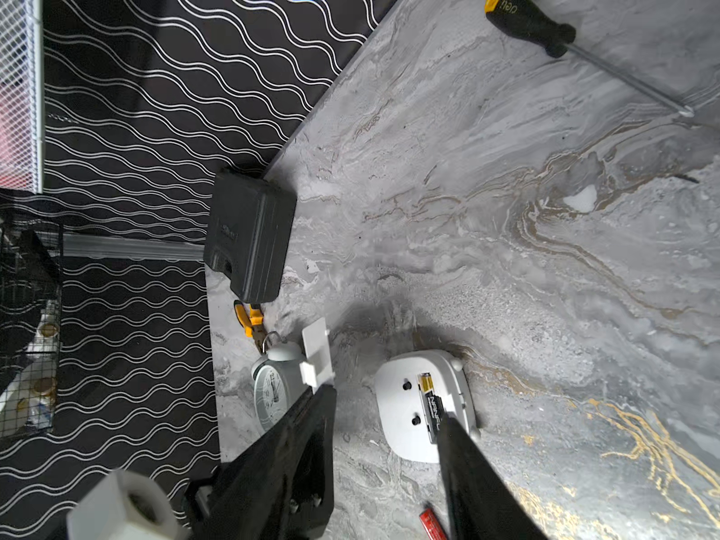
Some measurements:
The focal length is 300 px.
The photo places the battery at x=431, y=402 at a depth of 0.278 metres.
The camera depth at the surface at x=313, y=46 is 0.438 metres.
The camera depth at the surface at x=124, y=285 is 0.775 metres.
Of the surface at x=223, y=143 and the surface at x=637, y=395, the one nearer the lens is the surface at x=637, y=395.
